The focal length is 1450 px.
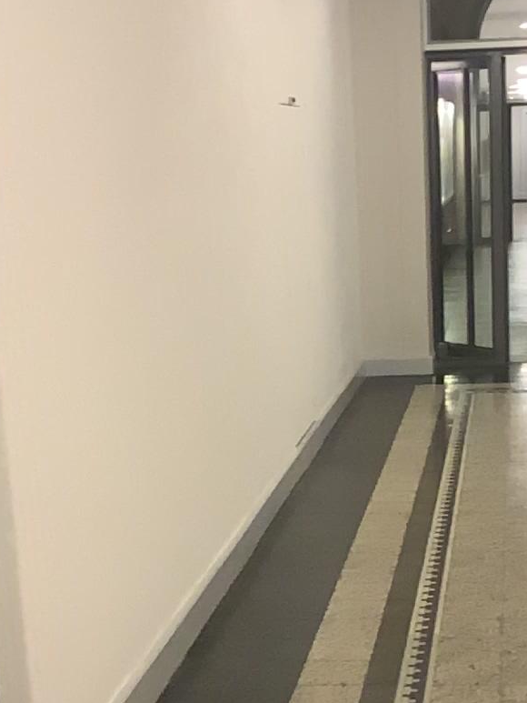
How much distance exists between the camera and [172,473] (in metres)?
4.63

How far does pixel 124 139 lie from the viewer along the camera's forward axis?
167 inches

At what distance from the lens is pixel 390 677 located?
13.6 feet

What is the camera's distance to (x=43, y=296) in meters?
3.46

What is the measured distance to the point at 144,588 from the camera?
4.30m
